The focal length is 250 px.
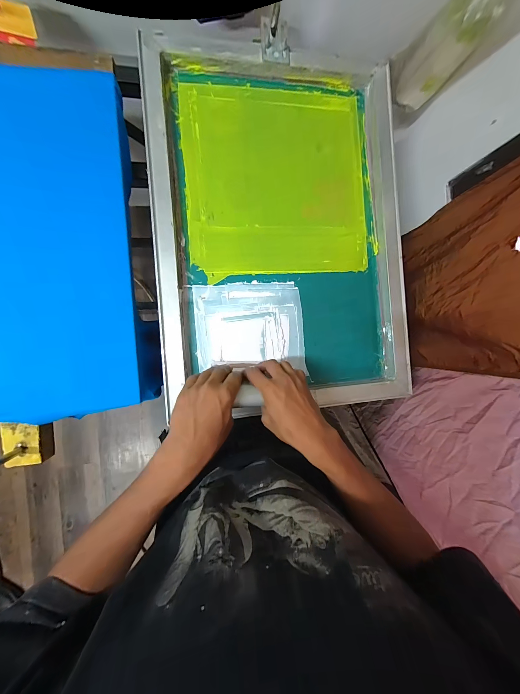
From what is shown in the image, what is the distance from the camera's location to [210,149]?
461 millimetres

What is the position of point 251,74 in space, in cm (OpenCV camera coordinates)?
(-1.6, -50.8, 46.7)

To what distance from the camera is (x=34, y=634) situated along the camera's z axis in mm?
206

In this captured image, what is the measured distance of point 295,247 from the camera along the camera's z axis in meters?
0.48

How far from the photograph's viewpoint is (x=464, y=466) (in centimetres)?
46.9

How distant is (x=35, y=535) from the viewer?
1.13 metres

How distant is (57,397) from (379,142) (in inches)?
31.33

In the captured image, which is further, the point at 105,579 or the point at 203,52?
the point at 203,52

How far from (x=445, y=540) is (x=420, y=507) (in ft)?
0.21

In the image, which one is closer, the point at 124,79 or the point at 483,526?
the point at 483,526

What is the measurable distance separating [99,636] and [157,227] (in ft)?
1.56

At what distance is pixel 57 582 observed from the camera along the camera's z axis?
24.1 cm

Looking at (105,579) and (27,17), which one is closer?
(105,579)

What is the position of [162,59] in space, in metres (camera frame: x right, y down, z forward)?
(-0.169, -0.499, 0.435)

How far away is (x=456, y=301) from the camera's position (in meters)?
0.55

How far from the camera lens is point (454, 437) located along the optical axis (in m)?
0.50

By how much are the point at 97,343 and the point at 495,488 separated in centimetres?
78.3

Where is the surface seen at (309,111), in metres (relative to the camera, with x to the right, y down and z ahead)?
(0.097, -0.461, 0.493)

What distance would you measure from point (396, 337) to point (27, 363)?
0.69m

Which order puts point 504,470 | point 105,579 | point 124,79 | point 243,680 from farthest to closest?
point 124,79, point 504,470, point 105,579, point 243,680

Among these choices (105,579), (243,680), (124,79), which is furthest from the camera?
(124,79)

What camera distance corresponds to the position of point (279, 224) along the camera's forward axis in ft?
1.56

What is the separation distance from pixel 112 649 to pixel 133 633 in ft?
0.04
